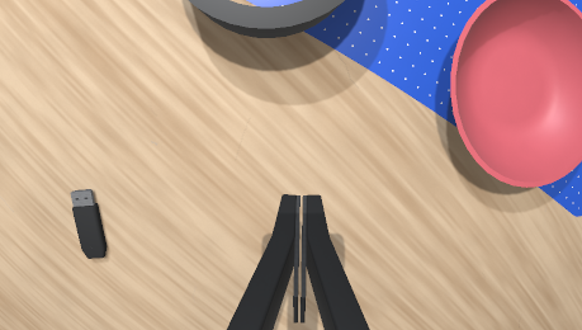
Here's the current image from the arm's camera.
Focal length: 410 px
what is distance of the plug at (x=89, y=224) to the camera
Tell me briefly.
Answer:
Estimated at 21.9 cm.
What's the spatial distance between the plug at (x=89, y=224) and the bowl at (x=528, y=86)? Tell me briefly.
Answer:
It's about 27.4 cm.
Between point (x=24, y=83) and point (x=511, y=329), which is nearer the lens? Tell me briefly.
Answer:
Point (x=24, y=83) is closest.
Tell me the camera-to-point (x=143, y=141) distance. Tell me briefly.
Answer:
21.8 cm, roughly.
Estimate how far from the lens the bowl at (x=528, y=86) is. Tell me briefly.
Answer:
The bowl at (x=528, y=86) sits about 21.6 cm away.
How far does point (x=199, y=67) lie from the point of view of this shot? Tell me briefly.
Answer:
It's roughly 21.1 cm from the lens.
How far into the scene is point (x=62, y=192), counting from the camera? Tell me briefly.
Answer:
About 22.2 cm from the camera.
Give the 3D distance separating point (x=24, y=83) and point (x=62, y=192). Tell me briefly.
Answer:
~7.0 cm
